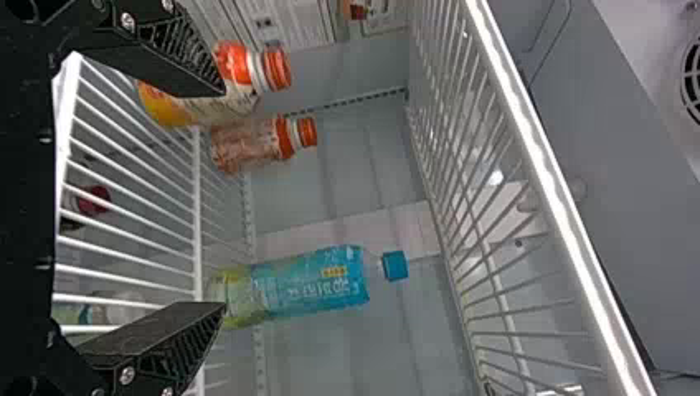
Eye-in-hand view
In the real scene, point [406, 68] and the printed blue label @ [309, 279] are separated by 14.1 inches, point to point.
The camera is separated from point [606, 266] by 18.5 inches.
Point [446, 309] lies at roughly 19.7 inches from the camera.
